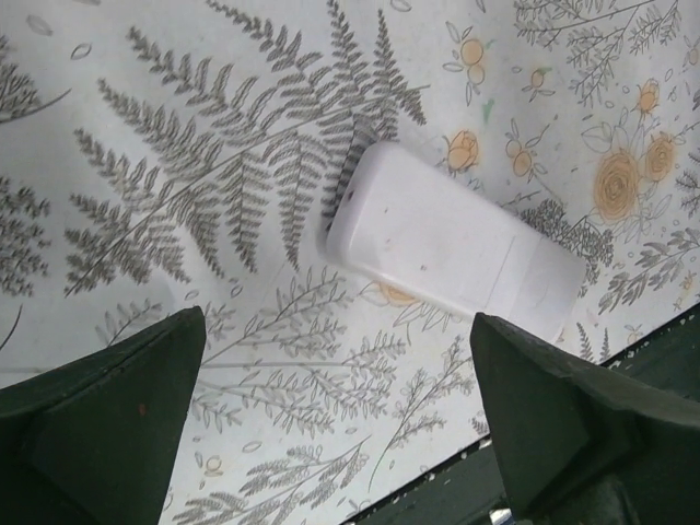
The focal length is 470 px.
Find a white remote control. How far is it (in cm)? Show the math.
Position in the image: (419, 234)
Edges: (435, 304), (481, 197)
Apparent size = sqrt((481 - 435)^2 + (304 - 197)^2) = 116 px
Real size: about 5.1 cm
Depth = focal length * real size / apparent size = 470 * 5.1 / 116 = 20.7 cm
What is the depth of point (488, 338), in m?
0.14
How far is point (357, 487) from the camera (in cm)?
22.7
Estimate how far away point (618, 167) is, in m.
0.27
